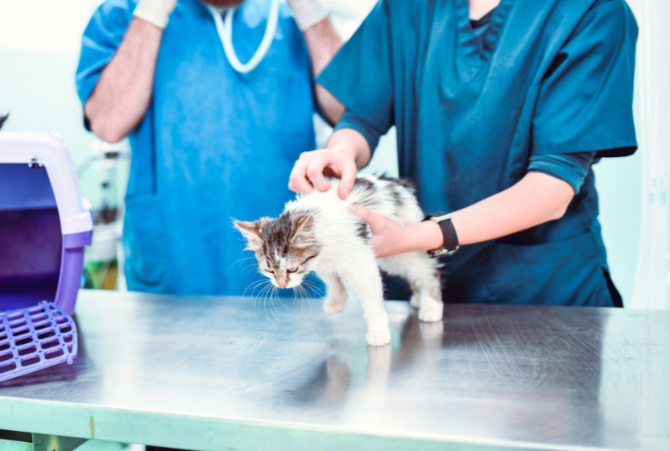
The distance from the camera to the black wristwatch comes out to 825mm.
